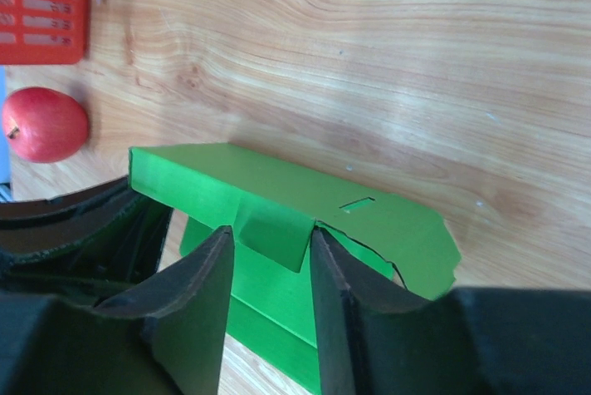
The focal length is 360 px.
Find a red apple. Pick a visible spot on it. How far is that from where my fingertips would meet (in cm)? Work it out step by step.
Where the fingertips would meet: at (256, 236), depth ≈ 14.9 cm
Red apple: at (45, 120), depth ≈ 34.0 cm
Ahead = object depth - fingertip depth = 34.0 - 14.9 = 19.1 cm
Right of the fingertips ≈ -21.0 cm
Down from the fingertips ≈ -8.8 cm
Total distance = √(ahead² + right² + down²) = √(19.1² + (-21.0)² + (-8.8)²) = 29.7 cm
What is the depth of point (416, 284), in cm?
13.5
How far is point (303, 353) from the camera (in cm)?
21.7
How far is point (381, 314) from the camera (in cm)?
5.0
